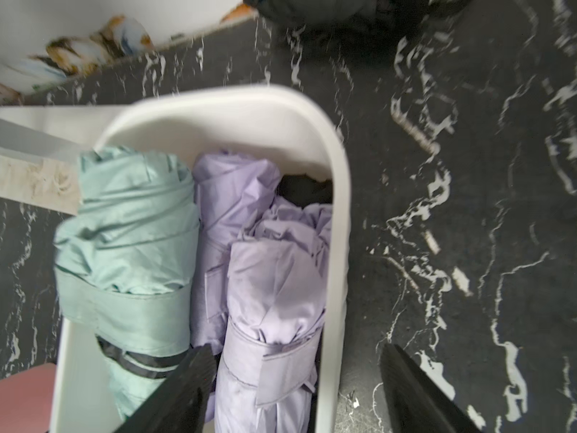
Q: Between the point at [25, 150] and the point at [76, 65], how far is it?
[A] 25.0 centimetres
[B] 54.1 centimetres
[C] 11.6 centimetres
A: [A] 25.0 centimetres
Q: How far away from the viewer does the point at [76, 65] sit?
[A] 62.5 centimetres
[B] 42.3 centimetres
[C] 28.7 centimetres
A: [B] 42.3 centimetres
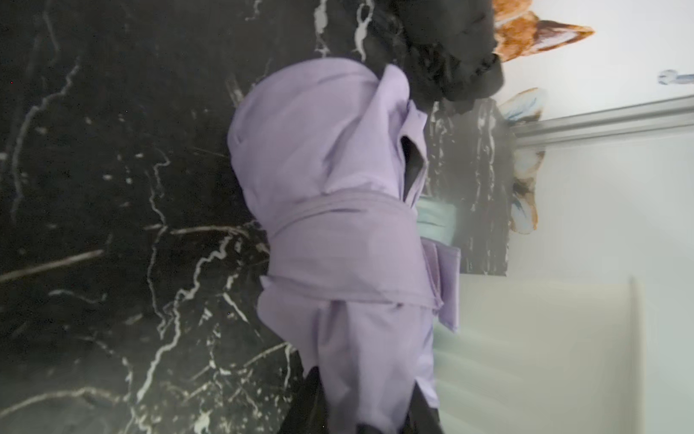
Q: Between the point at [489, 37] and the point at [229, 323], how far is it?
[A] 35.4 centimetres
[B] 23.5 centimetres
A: [B] 23.5 centimetres
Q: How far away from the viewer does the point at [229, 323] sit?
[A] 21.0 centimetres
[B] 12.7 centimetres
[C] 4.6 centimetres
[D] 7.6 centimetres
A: [B] 12.7 centimetres
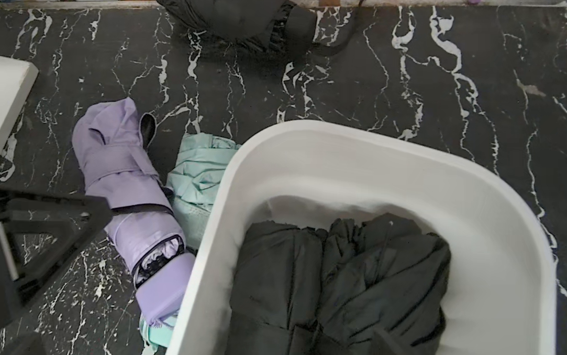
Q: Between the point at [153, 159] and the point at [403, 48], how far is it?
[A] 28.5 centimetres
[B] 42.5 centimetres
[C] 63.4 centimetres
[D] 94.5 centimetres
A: [A] 28.5 centimetres
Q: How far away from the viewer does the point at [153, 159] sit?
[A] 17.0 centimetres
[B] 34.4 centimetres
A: [B] 34.4 centimetres
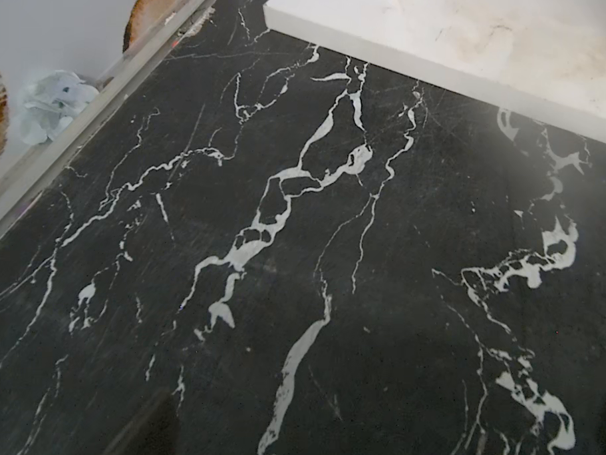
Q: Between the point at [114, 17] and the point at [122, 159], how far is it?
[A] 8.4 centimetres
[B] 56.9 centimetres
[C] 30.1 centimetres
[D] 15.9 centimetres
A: [D] 15.9 centimetres
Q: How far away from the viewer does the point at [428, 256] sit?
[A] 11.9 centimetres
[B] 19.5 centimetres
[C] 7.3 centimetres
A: [B] 19.5 centimetres
